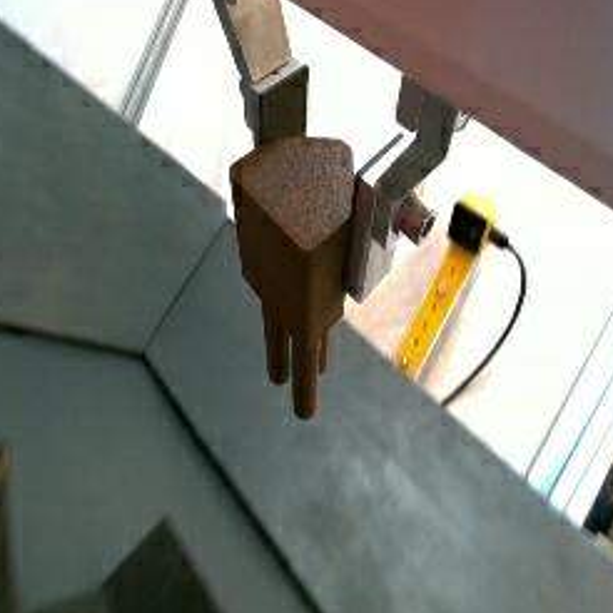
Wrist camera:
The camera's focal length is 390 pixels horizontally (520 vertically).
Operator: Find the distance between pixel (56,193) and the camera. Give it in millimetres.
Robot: ~360 mm
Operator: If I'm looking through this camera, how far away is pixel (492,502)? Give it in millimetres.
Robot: ~347 mm
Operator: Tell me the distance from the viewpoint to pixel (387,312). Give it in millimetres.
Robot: ~546 mm
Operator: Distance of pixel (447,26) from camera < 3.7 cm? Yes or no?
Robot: no
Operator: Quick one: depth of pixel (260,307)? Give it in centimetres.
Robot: ~47.4 cm
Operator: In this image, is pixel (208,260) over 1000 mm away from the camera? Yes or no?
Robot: no
